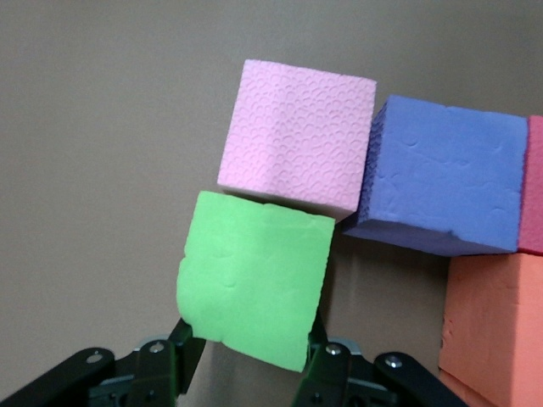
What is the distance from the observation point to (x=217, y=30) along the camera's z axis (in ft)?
0.72

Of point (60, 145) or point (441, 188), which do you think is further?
point (60, 145)

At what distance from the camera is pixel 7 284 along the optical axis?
0.19 m

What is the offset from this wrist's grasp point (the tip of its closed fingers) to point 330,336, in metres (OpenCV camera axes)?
(0.042, 0.010, 0.019)

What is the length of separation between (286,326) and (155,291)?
98 mm

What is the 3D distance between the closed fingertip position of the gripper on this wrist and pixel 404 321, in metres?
0.09

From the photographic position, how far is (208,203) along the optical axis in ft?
0.46

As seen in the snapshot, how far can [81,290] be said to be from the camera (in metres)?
0.19

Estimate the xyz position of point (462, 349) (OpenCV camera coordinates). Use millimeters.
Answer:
(90, 68, 156)

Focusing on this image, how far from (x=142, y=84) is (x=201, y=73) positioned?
40 mm

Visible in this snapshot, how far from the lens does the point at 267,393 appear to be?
17.9cm

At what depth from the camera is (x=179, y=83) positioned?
0.700 feet

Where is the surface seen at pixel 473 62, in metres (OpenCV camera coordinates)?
(0.128, -0.093, 0.209)

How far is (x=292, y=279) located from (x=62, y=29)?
0.769 ft

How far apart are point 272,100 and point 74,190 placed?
0.467ft

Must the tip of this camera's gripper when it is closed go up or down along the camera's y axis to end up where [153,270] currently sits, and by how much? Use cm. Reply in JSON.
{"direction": "up", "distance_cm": 2.5}

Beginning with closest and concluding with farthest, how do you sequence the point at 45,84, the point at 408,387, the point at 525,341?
the point at 408,387 → the point at 525,341 → the point at 45,84

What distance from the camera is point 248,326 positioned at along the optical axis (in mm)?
126

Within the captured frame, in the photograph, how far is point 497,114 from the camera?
142 millimetres

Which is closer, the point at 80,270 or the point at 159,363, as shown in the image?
the point at 159,363

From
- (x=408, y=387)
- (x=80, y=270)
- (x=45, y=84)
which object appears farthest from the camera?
(x=45, y=84)

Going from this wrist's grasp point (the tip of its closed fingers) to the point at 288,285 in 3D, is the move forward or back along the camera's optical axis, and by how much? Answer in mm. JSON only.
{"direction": "back", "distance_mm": 36}

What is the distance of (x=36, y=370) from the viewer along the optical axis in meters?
0.18

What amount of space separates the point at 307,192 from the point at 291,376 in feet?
0.36

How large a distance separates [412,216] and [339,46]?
136 mm

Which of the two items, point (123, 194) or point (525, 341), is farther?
point (123, 194)

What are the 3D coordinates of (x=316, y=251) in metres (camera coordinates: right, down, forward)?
(0.017, 0.018, 0.131)
